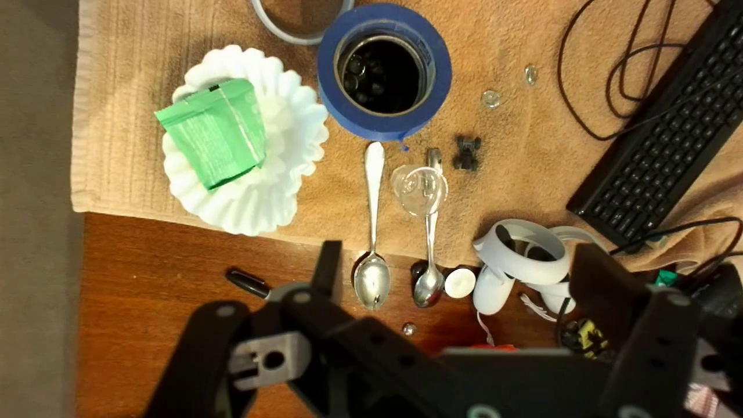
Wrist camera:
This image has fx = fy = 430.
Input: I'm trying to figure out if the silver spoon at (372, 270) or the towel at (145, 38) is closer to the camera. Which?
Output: The towel.
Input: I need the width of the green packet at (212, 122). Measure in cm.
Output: About 8 centimeters.
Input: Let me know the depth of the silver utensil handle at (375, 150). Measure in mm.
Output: About 454 millimeters.
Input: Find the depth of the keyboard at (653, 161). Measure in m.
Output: About 0.52 meters.
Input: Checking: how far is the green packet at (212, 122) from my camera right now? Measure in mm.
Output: About 373 millimeters.
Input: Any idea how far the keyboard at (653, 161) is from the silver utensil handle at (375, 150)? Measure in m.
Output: About 0.35 meters.
